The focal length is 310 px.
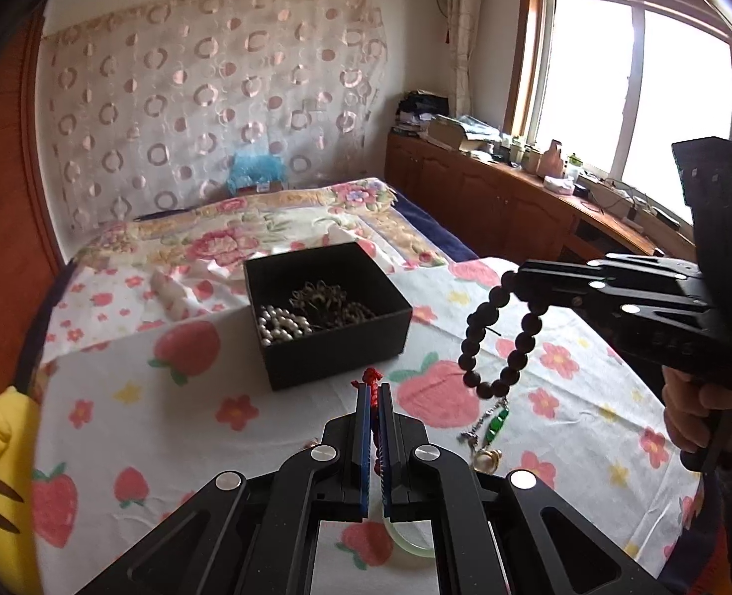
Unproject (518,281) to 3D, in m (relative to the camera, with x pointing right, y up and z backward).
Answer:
(0.081, 0.009, -0.148)

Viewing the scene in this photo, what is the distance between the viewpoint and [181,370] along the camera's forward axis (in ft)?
0.801

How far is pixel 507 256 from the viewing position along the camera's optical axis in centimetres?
145.5

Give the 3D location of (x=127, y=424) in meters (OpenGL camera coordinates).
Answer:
(-0.209, -0.105, -0.188)

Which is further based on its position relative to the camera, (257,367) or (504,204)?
(504,204)

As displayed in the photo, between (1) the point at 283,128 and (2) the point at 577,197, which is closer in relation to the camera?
(2) the point at 577,197

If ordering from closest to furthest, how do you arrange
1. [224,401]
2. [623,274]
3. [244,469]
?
[623,274]
[244,469]
[224,401]

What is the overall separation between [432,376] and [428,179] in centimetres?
181.9

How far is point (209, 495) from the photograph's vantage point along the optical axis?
0.180 feet

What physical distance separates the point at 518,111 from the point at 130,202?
2.533m

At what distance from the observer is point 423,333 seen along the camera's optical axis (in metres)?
0.314

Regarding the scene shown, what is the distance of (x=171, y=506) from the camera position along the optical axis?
0.146 metres

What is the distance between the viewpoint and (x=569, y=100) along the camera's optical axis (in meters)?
1.274

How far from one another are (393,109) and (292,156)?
2.717 feet

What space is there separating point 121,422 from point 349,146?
2136 millimetres

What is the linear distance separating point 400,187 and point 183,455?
2.200 m

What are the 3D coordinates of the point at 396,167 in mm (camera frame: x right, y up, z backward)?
(217, 966, -2119)

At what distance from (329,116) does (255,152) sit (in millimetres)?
538

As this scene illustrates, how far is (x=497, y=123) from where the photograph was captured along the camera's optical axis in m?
1.660

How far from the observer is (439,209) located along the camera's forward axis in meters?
1.827

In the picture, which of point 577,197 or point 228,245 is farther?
point 577,197

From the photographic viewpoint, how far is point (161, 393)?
0.720 ft

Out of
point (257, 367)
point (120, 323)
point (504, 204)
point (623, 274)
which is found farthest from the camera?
point (504, 204)
